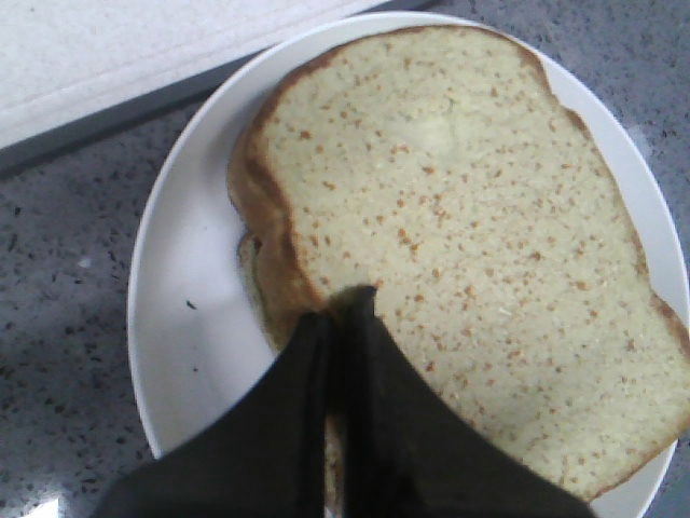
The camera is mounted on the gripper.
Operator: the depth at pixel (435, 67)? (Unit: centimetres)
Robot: roughly 14.2 centimetres
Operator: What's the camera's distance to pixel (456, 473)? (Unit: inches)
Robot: roughly 2.4 inches
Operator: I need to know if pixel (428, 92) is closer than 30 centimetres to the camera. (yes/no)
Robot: yes
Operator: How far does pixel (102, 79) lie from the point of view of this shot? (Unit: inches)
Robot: roughly 5.9 inches
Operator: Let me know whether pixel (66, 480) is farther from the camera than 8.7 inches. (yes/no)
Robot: no
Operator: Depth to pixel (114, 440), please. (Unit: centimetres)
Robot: roughly 14.4 centimetres
